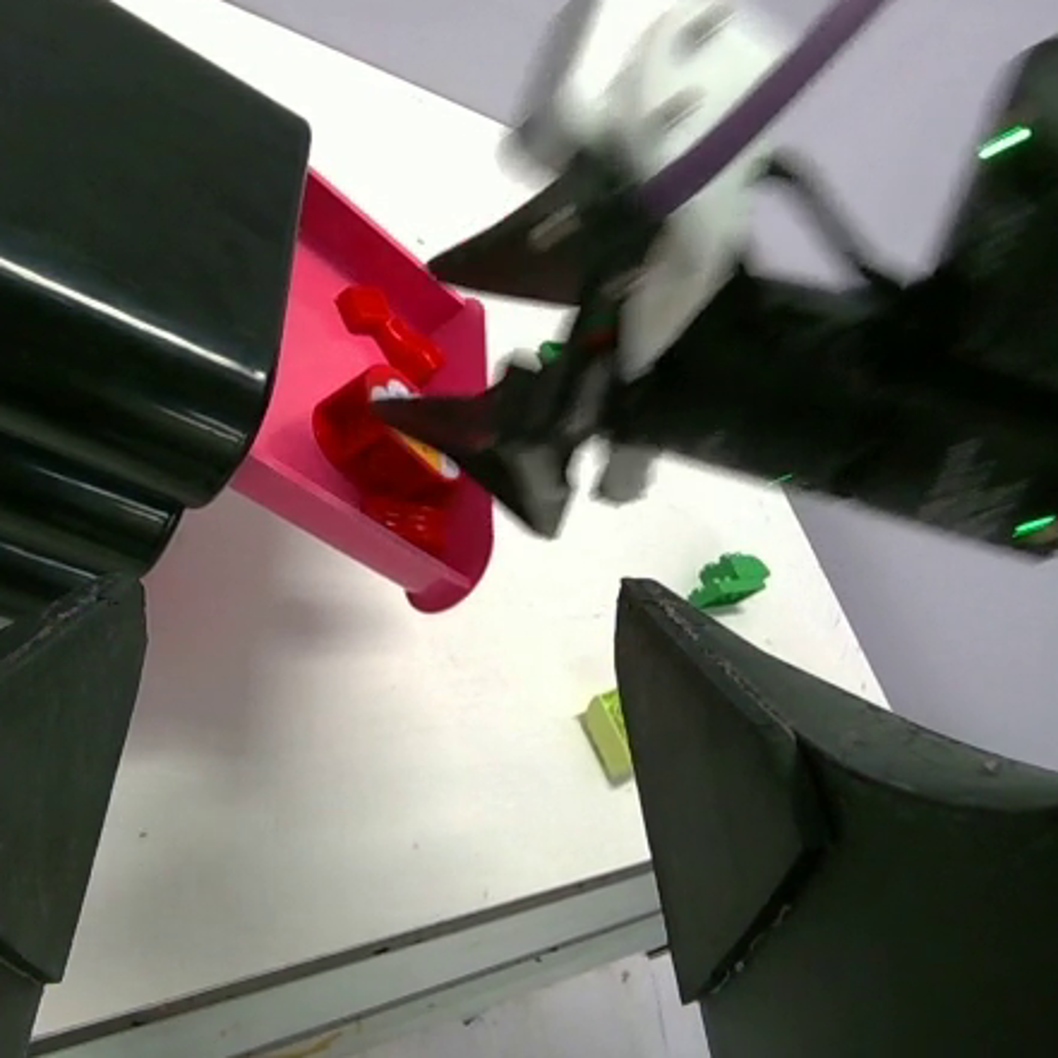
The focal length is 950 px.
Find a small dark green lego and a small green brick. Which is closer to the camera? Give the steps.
Small dark green lego: pixel (728, 579), depth ≈ 72.0 cm
Small green brick: pixel (600, 720), depth ≈ 57.2 cm
Comparison: 57.2 < 72.0
Answer: small green brick
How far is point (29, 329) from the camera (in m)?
0.27
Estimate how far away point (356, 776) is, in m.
0.47
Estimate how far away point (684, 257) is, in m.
0.20
